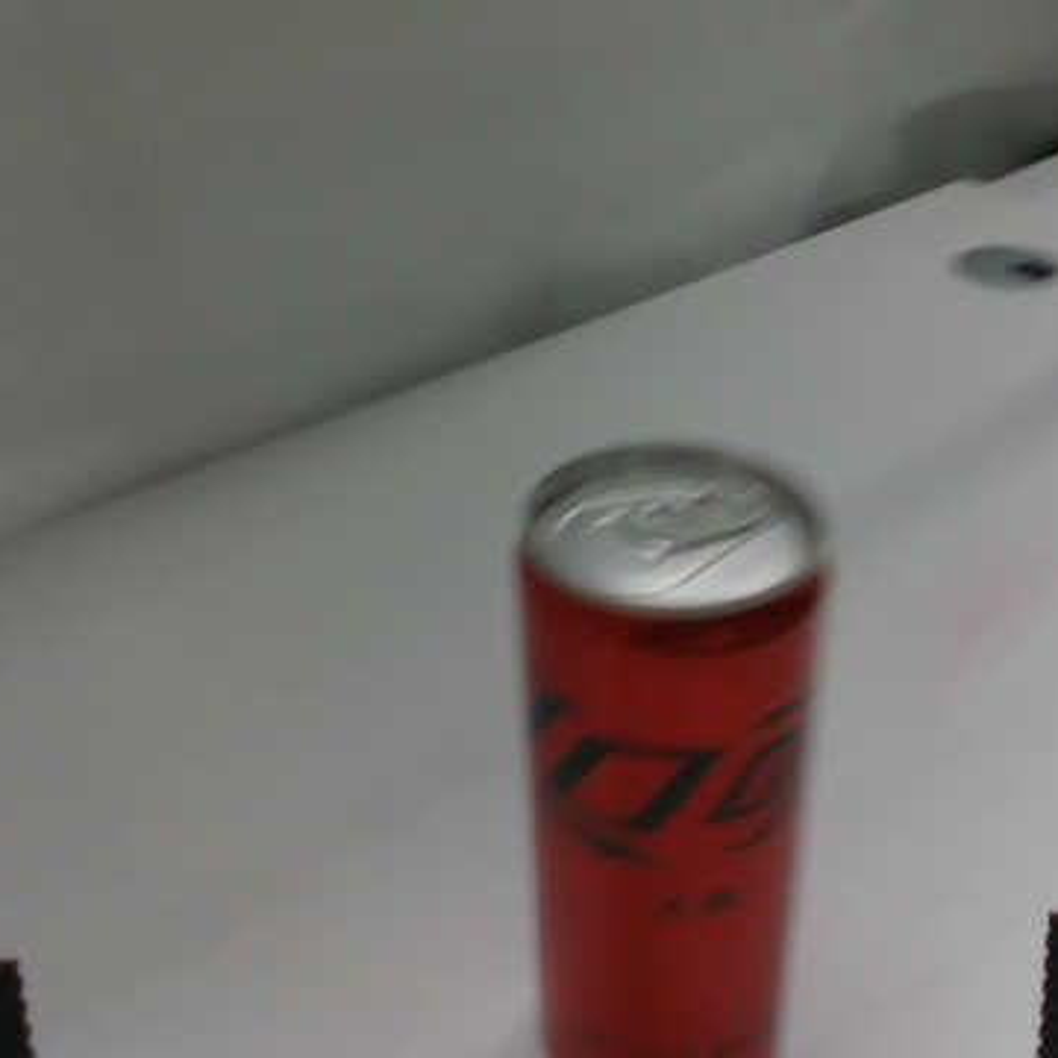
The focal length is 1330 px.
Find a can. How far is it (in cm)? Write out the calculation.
Location: (668, 771)
Endpoints: (530, 750), (806, 750)
Span in pixels = 806 - 530 = 276 px
Actual span: about 4.7 cm
Depth = focal length * actual span / span in pixels = 1330 * 4.7 / 276 = 22.6 cm
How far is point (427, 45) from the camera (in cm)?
50.5
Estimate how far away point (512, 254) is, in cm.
58.3
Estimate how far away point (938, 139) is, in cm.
78.3
